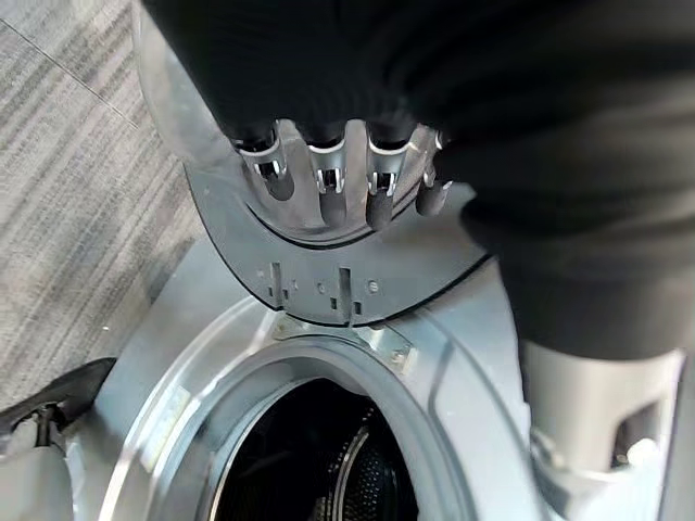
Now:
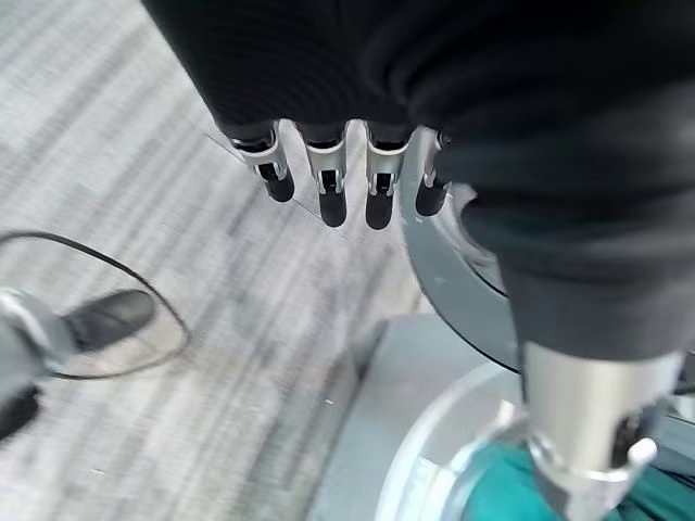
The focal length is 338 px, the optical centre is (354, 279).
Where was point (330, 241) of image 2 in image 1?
[112, 129]
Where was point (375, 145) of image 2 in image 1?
on the gripper
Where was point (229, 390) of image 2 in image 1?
out of view
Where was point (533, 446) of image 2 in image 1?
on the gripper
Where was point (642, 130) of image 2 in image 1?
on the gripper
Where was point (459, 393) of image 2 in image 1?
[230, 320]
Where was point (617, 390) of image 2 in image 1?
on the gripper
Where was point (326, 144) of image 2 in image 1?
on the gripper
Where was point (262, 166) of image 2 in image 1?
on the gripper
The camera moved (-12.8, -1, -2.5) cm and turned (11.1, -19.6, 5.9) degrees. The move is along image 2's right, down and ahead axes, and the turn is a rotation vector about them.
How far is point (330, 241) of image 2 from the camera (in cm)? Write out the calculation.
Same point in image 1: (112, 129)
Lens distortion: small
With the camera's turn undone = (112, 129) rotated by (-11.1, 19.6, -5.9) degrees = (257, 234)
Shift in x = 257 - 330 = -73 px
Pixels from centre = 257 - 354 = -97 px
Depth = (focal length * move right - pixels from centre * move ahead) / shift = (338 * (-12.8) - (-97) * (-2.5)) / (-73) = (-4326.4 - 242.5) / (-73) = -4568.9 / (-73) = 62.6 cm
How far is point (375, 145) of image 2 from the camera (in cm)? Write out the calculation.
Same point in image 1: it moves with the camera, so can't triangulate
Depth by eye ~ 12.8 cm
